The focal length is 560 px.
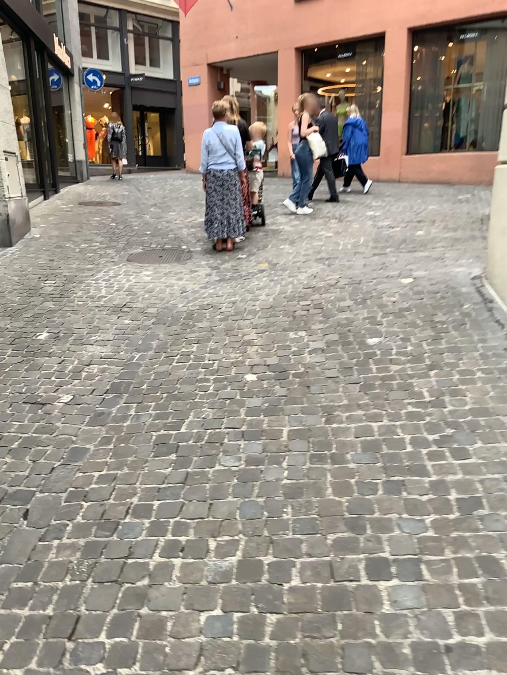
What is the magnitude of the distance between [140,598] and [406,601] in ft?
2.64

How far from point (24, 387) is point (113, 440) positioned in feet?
2.87

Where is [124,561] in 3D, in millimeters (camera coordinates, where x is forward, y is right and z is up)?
(1895, -431, -778)

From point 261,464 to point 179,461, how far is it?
36 cm

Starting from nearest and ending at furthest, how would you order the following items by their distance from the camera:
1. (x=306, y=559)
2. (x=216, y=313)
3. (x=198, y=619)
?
(x=198, y=619)
(x=306, y=559)
(x=216, y=313)

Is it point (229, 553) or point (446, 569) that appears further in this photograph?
point (229, 553)

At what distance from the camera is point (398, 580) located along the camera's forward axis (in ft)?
5.67

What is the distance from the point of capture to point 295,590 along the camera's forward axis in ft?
5.68

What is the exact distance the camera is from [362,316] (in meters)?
3.90

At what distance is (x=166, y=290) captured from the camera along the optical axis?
4.88m

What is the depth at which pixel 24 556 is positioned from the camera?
76.7 inches

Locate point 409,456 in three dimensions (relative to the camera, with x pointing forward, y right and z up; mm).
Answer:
(2324, 646, -520)

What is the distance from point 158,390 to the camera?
313 cm

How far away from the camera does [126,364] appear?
3.49 meters

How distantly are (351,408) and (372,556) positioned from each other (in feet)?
3.20

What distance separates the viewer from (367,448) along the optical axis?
7.90 ft

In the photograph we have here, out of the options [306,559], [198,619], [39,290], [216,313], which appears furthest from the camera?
[39,290]

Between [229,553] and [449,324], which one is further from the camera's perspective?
[449,324]

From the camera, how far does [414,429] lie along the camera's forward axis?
2504 mm

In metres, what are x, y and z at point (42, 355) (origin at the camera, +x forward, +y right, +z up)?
(3.64, -1.35, -0.17)

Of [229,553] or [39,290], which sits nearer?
[229,553]

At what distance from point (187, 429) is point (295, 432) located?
52cm

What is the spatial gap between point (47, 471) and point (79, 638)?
938mm
